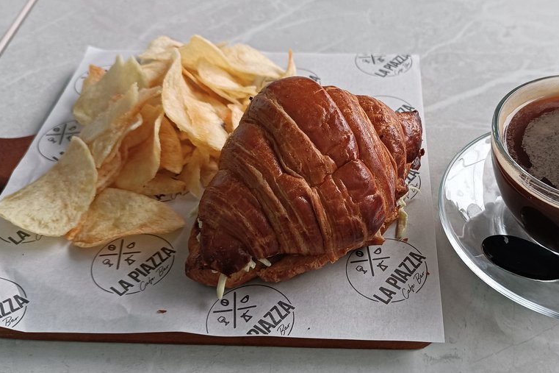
- Can you tell if the croissant sandwich is closer to the camera than the pile of potato chip? (yes/no)
- Yes.
- What's the depth of the wooden board edge in this frame in millimetres? No need to be exact.
- 374 mm.
- Give me the range from the camera to the point at (316, 268). Measure in millimetres. No need to be exact.
- 392 mm.
- Estimate the camera's range to the point at (29, 235). Measure in millimetres. No need to be exact.
- 417 mm.
- What distance is the point at (368, 154) from the camera at in millimetres? No need to be exact.
- 376 mm.
- Check: the point at (124, 282) nearer than 300 mm to camera? (yes/no)
- No.
